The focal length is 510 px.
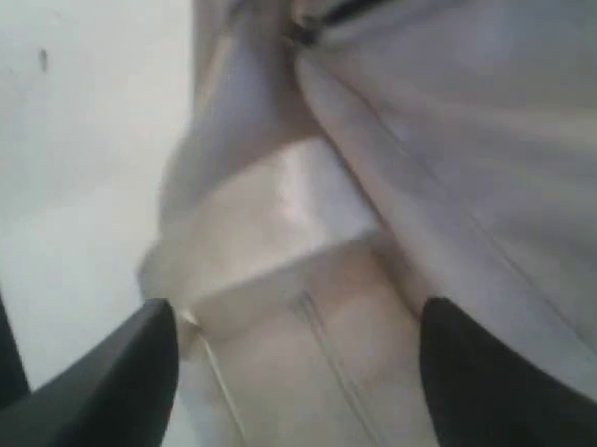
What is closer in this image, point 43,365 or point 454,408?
point 454,408

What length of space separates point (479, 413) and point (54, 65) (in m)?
0.306

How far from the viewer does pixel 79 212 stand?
0.287 metres

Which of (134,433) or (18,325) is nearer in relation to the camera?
(134,433)

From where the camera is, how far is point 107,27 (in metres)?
0.303

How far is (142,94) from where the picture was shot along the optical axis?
29.3 cm

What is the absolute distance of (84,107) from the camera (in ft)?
0.973

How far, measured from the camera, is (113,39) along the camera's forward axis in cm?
30.1

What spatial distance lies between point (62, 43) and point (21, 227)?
0.368ft

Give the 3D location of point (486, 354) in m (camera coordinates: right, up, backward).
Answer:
(0.033, -0.023, -0.092)

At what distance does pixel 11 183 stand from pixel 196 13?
145 mm

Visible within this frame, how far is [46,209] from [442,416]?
0.841 feet

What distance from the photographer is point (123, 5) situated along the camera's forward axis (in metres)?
0.304

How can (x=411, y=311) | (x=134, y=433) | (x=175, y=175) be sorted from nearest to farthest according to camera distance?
1. (x=134, y=433)
2. (x=411, y=311)
3. (x=175, y=175)

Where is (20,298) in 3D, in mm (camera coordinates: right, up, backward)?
(-153, -41, -284)

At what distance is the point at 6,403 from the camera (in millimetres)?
277

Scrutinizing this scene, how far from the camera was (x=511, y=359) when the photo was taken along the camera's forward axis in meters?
0.091
